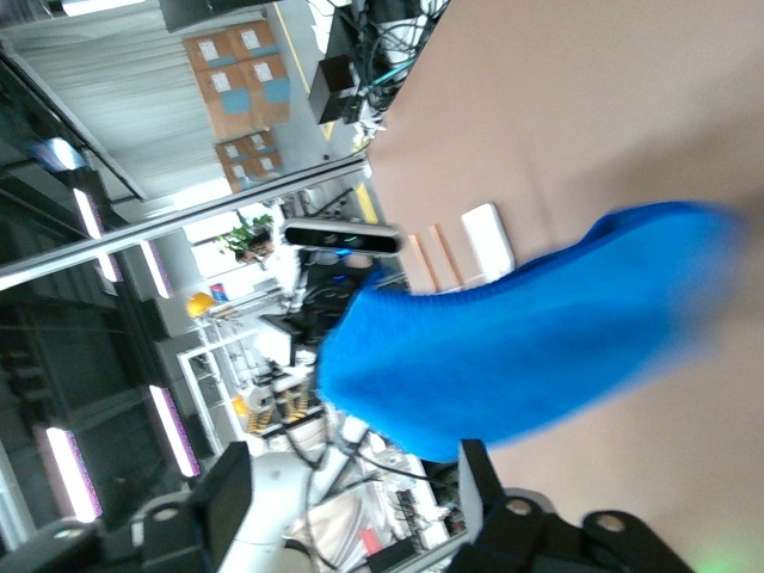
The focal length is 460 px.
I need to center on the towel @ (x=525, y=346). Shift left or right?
For the towel @ (x=525, y=346), it's right.

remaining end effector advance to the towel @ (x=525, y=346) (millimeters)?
Roughly 112 millimeters.

